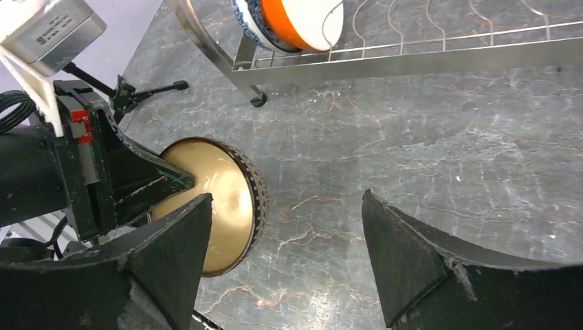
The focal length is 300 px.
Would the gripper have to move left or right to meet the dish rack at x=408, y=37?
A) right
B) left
A)
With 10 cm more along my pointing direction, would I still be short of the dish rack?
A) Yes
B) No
A)
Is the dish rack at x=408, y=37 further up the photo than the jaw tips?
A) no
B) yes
B)
